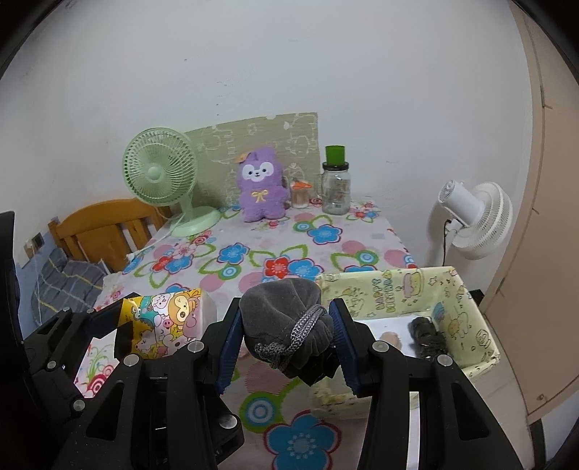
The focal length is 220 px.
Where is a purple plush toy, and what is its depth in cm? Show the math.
Position in the image: (260, 173)
Opposite edges: (238, 186), (281, 181)
Size in the image = √((281 − 238)² + (186 − 181)²) = 43 px
Actual size ≈ 12.6 cm
Depth = focal length × actual size / size in the image = 220 × 12.6 / 43 = 64.5 cm
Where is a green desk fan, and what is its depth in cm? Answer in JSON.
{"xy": [159, 160], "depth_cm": 44.6}
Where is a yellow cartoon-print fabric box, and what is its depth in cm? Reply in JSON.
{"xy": [435, 293], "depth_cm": 26.5}
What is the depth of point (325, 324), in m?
0.106
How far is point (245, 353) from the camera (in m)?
0.289
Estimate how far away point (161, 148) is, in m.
0.436
